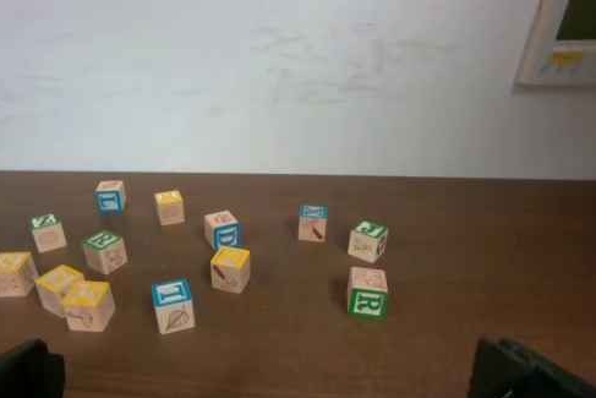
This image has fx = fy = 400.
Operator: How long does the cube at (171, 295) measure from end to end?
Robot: close to 40 mm
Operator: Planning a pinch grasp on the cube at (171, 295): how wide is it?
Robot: It measures about 28 mm.
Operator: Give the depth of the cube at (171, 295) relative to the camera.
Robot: It's about 330 mm away.
